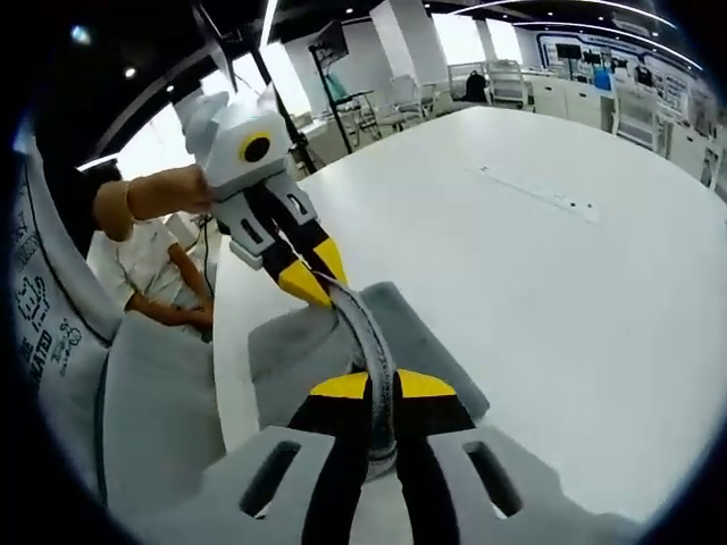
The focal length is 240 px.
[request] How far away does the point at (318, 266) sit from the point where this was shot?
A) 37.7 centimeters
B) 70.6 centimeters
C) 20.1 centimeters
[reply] C) 20.1 centimeters
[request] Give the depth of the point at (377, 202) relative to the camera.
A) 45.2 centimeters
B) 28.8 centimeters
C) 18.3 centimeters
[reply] A) 45.2 centimeters
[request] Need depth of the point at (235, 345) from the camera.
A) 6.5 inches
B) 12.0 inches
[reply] B) 12.0 inches
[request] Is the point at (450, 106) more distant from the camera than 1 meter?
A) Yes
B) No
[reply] A) Yes
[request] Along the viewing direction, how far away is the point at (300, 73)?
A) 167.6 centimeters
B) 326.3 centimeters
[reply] B) 326.3 centimeters
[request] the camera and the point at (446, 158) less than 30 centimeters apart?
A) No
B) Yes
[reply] A) No
